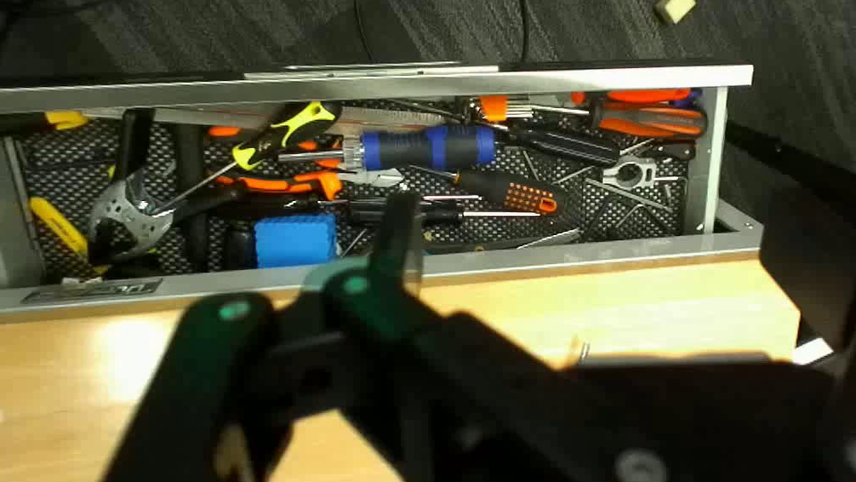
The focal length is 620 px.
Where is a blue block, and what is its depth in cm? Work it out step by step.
Pixel: (296, 240)
Edges: (256, 243), (335, 237)
Size in pixels = sqrt((335 - 256)^2 + (243 - 237)^2) = 79 px
Physical size ≈ 7.1 cm
Distance from the camera = focal length * physical size / size in pixels = 620 * 7.1 / 79 = 55.7 cm
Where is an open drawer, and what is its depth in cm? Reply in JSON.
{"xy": [189, 89], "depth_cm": 50.8}
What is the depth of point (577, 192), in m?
0.64
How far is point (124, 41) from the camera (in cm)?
134.1
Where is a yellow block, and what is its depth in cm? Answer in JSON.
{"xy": [676, 5], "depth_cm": 157.3}
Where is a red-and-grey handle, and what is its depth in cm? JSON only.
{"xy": [653, 120], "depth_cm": 60.1}
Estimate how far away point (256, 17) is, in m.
1.37
